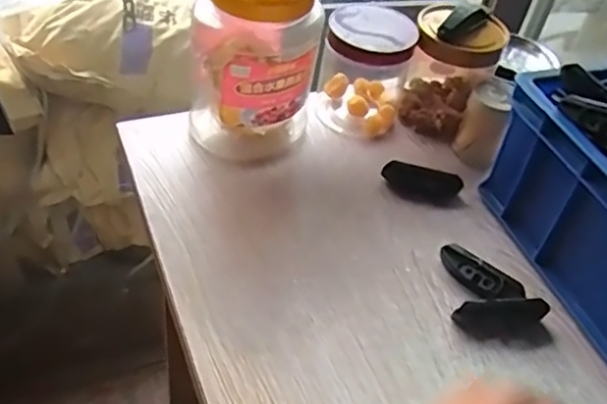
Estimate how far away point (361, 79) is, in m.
0.569
